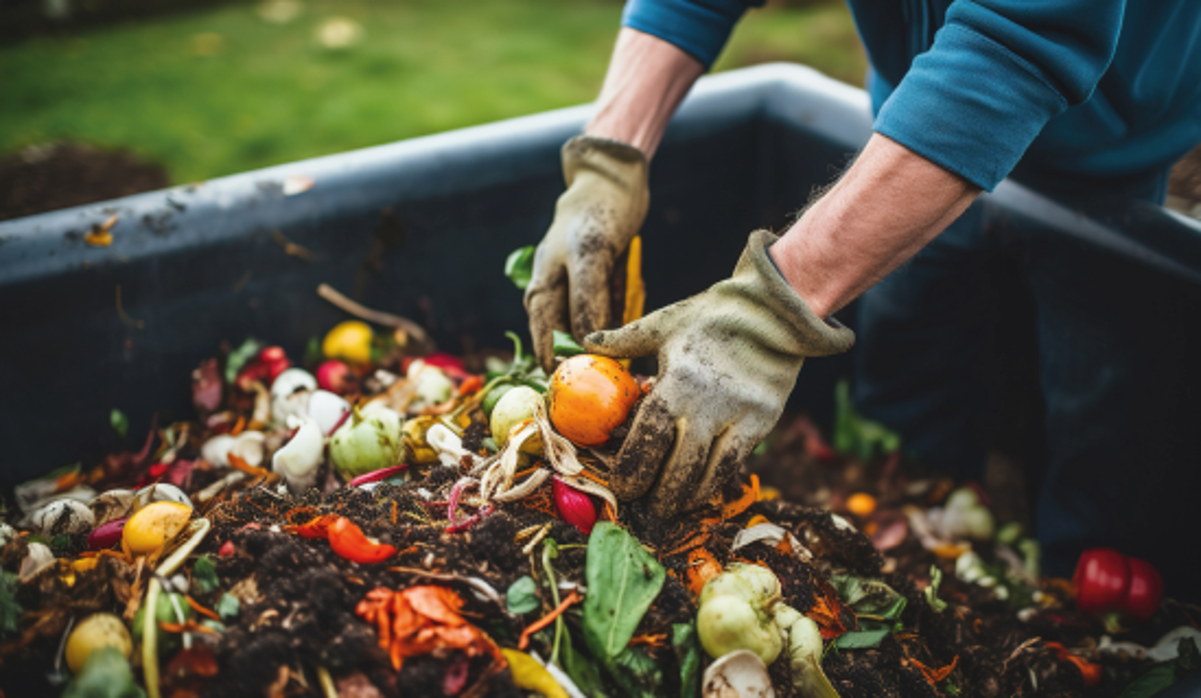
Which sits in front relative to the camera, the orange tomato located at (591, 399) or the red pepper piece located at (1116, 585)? the orange tomato
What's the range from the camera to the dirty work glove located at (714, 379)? 57.7 centimetres
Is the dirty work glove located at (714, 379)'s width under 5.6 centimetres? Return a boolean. false
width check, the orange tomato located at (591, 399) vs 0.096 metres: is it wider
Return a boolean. false
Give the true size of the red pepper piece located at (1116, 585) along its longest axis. 7.0 centimetres
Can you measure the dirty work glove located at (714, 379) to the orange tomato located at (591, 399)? 8.0 centimetres
